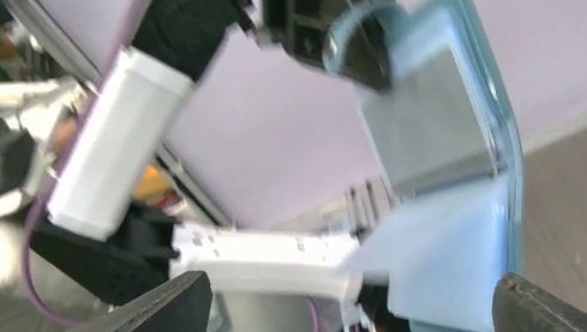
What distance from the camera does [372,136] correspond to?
0.277 meters

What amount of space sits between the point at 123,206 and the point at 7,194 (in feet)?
0.634

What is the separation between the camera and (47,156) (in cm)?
60.5

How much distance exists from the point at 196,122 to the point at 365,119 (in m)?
0.564

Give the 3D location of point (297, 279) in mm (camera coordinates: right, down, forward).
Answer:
(5, 117, 527)

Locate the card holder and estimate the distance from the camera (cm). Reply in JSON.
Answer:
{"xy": [461, 255], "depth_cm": 21.7}

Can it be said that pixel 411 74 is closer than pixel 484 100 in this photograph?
No

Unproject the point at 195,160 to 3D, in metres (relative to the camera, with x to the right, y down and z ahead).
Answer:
(-0.152, -0.007, 0.850)

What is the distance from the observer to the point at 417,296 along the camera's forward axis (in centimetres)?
24.6

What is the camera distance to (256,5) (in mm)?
386

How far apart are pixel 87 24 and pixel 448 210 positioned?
61.3 centimetres

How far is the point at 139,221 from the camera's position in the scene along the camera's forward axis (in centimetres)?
51.3

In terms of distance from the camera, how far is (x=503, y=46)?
0.750 metres

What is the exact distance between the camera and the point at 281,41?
31.4 centimetres

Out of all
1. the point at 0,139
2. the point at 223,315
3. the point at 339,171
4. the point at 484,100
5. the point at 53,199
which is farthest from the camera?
the point at 339,171

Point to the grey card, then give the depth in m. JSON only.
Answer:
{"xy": [430, 119], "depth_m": 0.231}

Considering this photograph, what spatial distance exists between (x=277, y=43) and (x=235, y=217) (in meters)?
0.635

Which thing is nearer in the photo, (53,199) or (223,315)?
(53,199)

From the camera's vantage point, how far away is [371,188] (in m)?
0.862
